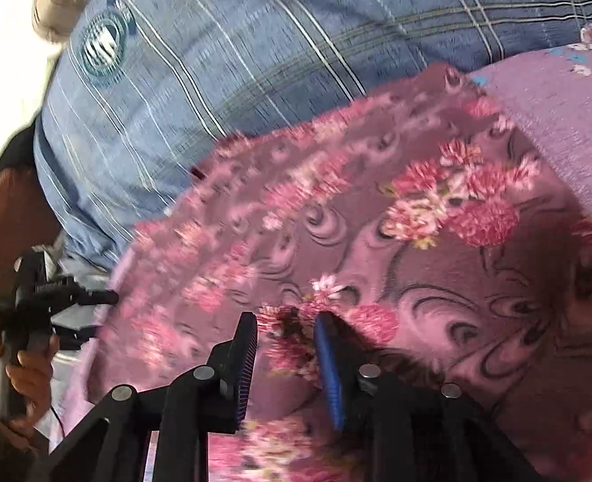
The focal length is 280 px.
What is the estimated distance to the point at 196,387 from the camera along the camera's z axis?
6.6 centimetres

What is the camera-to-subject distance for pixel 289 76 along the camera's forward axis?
231mm

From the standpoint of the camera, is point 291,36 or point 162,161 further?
point 162,161

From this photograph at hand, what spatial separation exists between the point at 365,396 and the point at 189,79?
330mm

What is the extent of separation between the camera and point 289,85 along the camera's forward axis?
23.7 centimetres

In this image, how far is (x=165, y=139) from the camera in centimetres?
31.5

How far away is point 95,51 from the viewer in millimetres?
253

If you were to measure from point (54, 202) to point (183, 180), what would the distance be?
1.368 ft

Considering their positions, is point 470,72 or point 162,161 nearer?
point 470,72

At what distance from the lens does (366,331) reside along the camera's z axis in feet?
0.336

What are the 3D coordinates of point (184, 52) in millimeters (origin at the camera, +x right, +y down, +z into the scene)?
(-123, -215, 241)

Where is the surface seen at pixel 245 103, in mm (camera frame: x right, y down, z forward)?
(-51, -144, 260)

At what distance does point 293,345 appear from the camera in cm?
11.8

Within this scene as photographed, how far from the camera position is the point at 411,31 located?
17.0 centimetres

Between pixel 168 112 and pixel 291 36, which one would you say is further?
pixel 168 112

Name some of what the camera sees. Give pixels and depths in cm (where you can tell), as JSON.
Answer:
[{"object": "cloth", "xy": [432, 254]}, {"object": "blue checked blanket", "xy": [254, 52], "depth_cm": 22.4}]

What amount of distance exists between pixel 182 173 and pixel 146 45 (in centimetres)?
18.5
